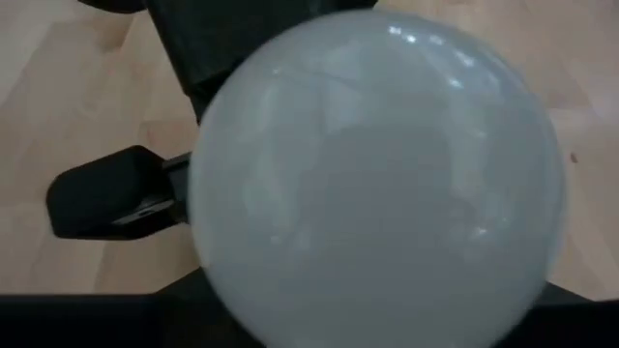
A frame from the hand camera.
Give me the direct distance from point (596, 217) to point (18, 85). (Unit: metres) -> around 0.46 m
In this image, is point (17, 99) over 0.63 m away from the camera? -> no
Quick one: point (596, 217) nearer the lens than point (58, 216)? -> no
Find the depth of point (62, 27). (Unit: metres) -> around 0.32 m
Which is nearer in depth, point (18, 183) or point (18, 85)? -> point (18, 183)
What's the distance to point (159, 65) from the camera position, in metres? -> around 0.28 m
